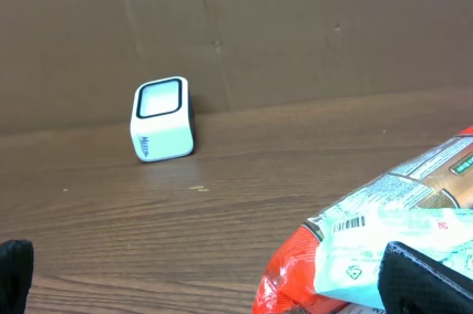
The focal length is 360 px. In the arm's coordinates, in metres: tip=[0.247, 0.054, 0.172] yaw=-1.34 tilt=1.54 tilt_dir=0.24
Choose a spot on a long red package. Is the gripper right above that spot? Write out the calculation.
Long red package: at (471, 165)
Going straight down, the gripper lands: below the image
Error right in the image ≈ 0.196 m
Error up in the image ≈ 0.181 m
Image right, in the arm's axes = (cos(yaw), sin(yaw)) = (cos(-1.34), sin(-1.34)) = (0.229, -0.973)
Image up, in the arm's axes = (-sin(yaw), cos(yaw)) = (0.973, 0.229)
Move = error right × image right + error up × image up = 0.196 × (0.229, -0.973) + 0.181 × (0.973, 0.229) = (0.221, -0.149) m
Goal = tip + move = (0.247, 0.054) + (0.221, -0.149) = (0.468, -0.095) m
Distance to move = √(0.221² + (-0.149)²) = 0.267 m
Lined up (within 0.02 m)? 0.267 ≥ 0.02, so no
